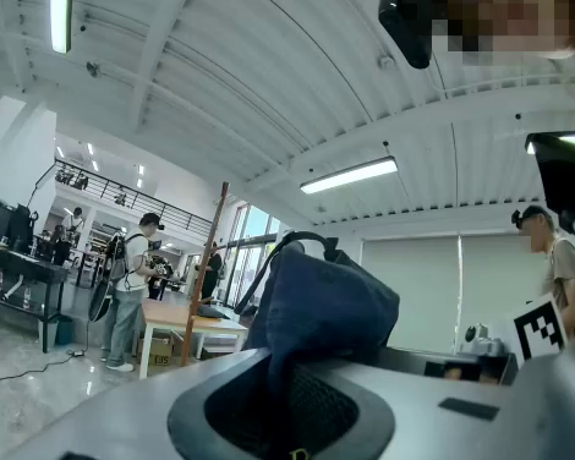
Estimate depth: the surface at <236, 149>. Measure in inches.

96.7 inches

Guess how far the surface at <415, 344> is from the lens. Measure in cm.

234.1 centimetres

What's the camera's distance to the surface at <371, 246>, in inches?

139.1 inches

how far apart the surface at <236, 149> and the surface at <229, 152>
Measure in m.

0.135 metres

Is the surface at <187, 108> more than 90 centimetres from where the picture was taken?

yep

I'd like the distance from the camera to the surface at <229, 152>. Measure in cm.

251.2 centimetres

